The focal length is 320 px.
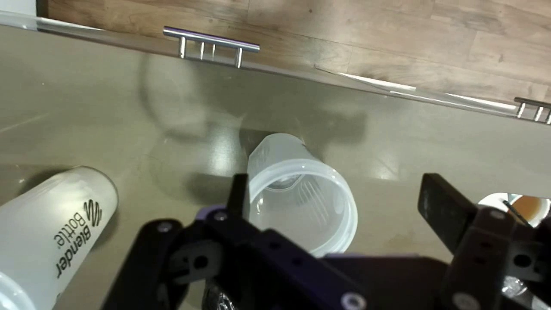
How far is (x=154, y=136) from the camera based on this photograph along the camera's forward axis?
0.340m

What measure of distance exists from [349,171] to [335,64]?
1013mm

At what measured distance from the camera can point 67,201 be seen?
0.895ft

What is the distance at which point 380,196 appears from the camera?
39.8 centimetres

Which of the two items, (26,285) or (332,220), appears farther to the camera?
(332,220)

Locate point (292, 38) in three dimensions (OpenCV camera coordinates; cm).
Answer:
(6.2, -46.2, 124.1)

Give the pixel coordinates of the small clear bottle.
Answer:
[279, 150]

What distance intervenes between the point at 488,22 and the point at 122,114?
1.508m

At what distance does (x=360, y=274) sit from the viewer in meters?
0.088

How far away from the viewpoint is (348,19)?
123.7 centimetres

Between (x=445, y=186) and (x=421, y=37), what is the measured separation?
1.360 metres

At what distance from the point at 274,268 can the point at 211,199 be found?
0.980ft

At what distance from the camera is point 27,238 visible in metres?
0.218

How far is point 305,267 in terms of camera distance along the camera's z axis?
0.083 meters

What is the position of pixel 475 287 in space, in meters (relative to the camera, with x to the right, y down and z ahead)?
(0.046, 0.030, 0.073)

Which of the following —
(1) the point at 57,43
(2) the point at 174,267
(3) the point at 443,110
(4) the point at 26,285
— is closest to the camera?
(2) the point at 174,267

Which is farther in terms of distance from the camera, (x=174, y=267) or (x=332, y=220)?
(x=332, y=220)

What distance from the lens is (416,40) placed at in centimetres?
129.6
